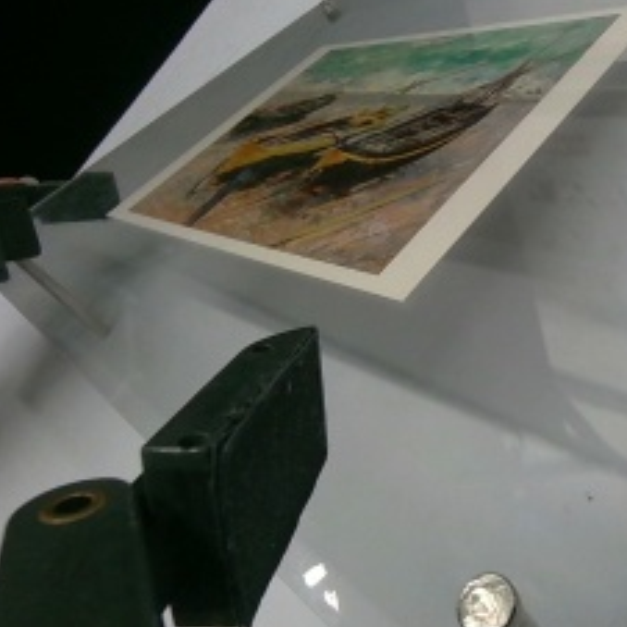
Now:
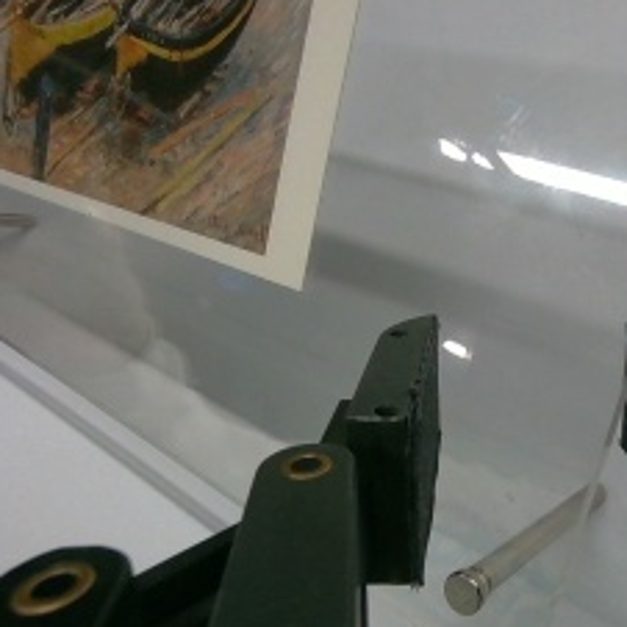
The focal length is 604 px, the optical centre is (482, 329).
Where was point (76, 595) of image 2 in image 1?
on the gripper
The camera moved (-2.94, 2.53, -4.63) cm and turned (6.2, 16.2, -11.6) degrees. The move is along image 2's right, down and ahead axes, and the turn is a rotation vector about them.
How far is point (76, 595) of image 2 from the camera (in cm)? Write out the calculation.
Match in image 1: it moves with the camera, so can't triangulate
Depth ≈ 5.4 cm
